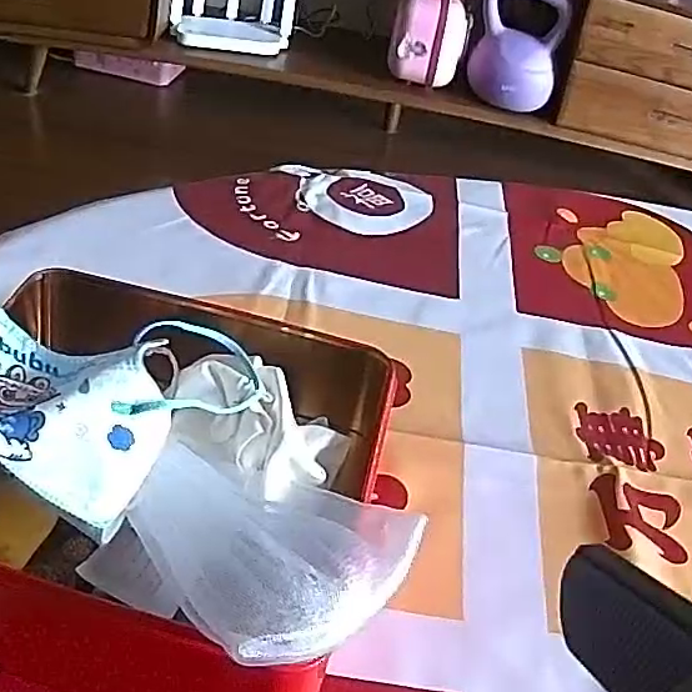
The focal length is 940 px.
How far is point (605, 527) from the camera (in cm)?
43.7
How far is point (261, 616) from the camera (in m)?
0.271
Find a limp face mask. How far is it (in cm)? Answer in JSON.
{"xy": [48, 417], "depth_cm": 30.9}
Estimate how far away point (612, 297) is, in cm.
62.6
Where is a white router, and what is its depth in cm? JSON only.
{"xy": [229, 28], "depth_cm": 190.7}
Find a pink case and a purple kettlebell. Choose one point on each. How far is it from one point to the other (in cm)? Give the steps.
Pink case: pixel (426, 35), depth ~ 176.3 cm
Purple kettlebell: pixel (511, 49), depth ~ 174.7 cm
Gap across the image ~ 17.1 cm
Depth gap = 176.3 - 174.7 = 1.6 cm
Straight-line distance = sqrt(gap across the image**2 + depth gap**2) = sqrt(17.1**2 + 1.6**2) = 17.2 cm
